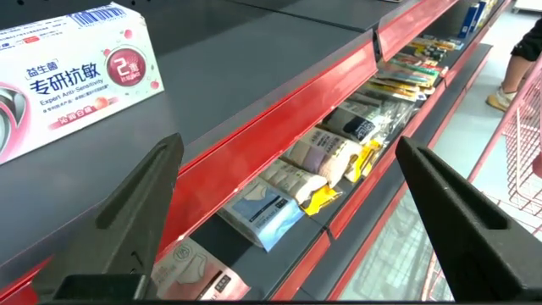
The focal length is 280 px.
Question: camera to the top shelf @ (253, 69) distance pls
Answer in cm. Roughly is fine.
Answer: 27

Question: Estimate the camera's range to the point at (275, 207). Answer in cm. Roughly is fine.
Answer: 60

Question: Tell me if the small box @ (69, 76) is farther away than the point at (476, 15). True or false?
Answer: False.

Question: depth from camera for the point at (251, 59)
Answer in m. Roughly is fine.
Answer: 0.28

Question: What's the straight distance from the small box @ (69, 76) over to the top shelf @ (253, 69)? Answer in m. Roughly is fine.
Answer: 0.15

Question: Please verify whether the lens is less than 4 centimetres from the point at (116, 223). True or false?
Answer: False.

